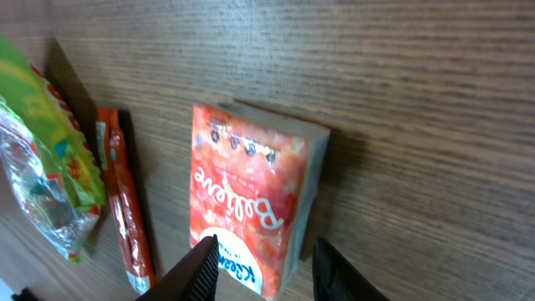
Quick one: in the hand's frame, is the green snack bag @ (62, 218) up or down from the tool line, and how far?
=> 7.7 centimetres down
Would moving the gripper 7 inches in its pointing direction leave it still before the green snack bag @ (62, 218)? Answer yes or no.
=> no
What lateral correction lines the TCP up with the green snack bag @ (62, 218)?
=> 17.3 centimetres to the left
